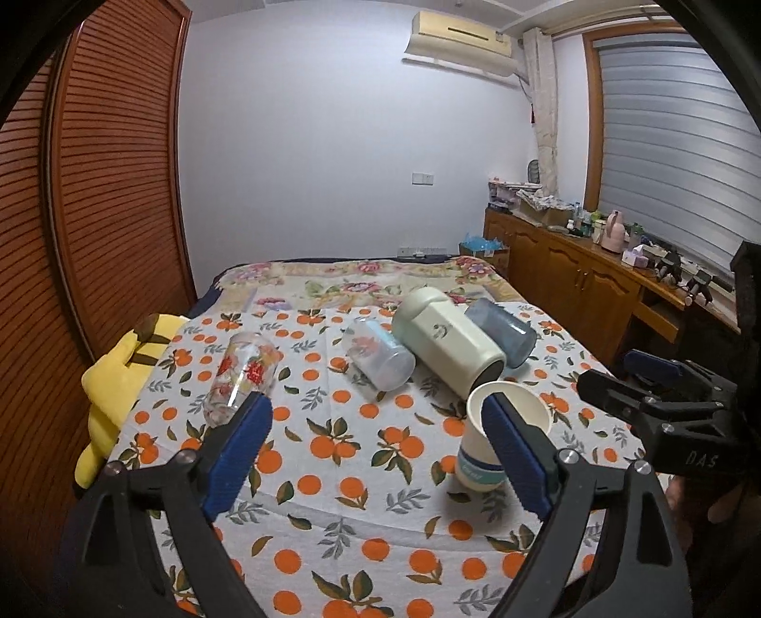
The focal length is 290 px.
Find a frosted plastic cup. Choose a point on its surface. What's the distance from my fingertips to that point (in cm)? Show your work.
Where the fingertips would meet: at (377, 392), depth ≈ 13.1 cm
Frosted plastic cup: at (386, 363), depth ≈ 31.1 cm
Ahead = object depth − fingertip depth = 31.1 − 13.1 = 18.0 cm
Right of the fingertips ≈ 0.9 cm
Down from the fingertips ≈ 1.6 cm
Distance = √(ahead² + right² + down²) = √(18.0² + 0.9² + 1.6²) = 18.1 cm
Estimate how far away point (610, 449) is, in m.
0.234
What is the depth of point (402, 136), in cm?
186.1
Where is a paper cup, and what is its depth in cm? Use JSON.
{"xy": [479, 470], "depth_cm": 19.5}
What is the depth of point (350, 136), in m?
1.799
